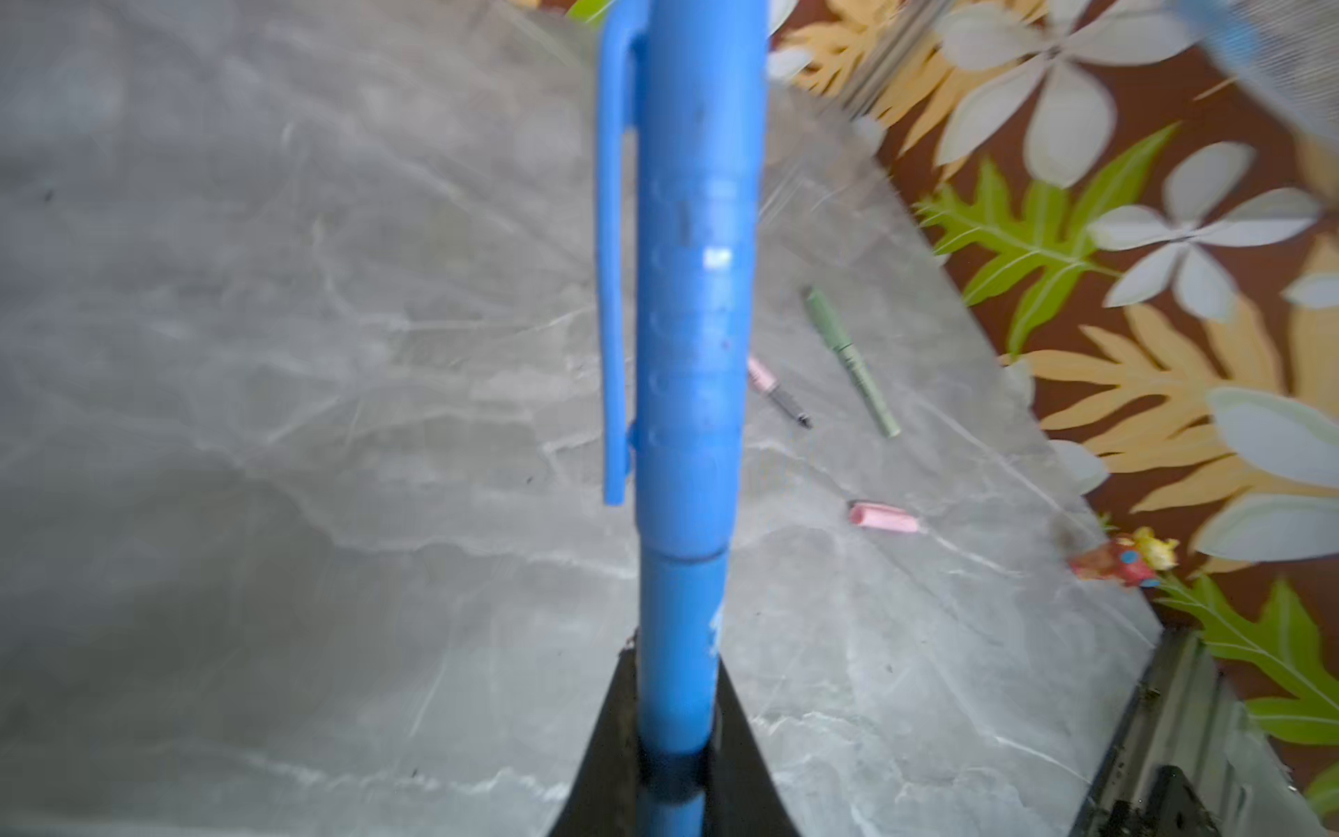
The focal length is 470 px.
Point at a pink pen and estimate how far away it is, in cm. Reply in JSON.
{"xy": [760, 376], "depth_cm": 34.4}
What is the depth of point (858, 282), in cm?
48.1
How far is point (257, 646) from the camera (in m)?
0.169
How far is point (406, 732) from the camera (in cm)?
17.8
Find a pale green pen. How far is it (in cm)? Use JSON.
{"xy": [820, 309], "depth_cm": 41.5}
